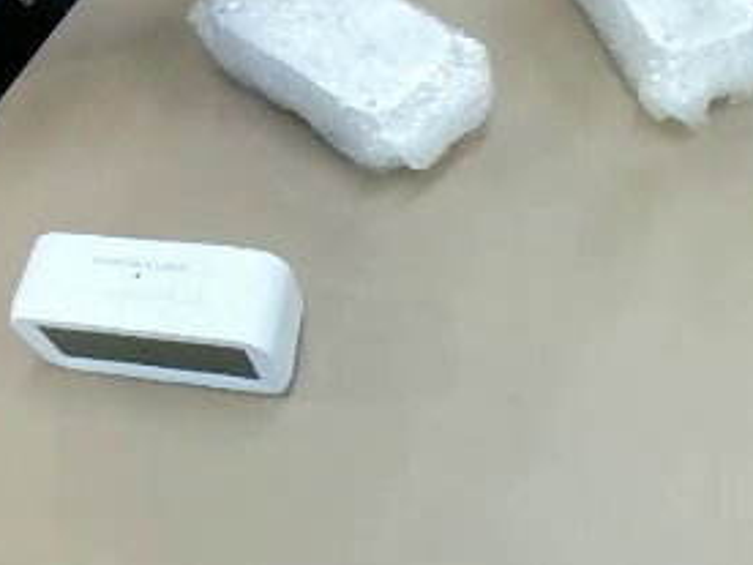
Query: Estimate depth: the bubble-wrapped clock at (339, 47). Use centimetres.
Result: roughly 50.9 centimetres
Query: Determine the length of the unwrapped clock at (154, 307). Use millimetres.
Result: roughly 138 millimetres
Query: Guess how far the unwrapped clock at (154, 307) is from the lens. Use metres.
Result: roughly 0.450 metres
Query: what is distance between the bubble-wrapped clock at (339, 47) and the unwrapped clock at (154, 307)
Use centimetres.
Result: roughly 17.6 centimetres
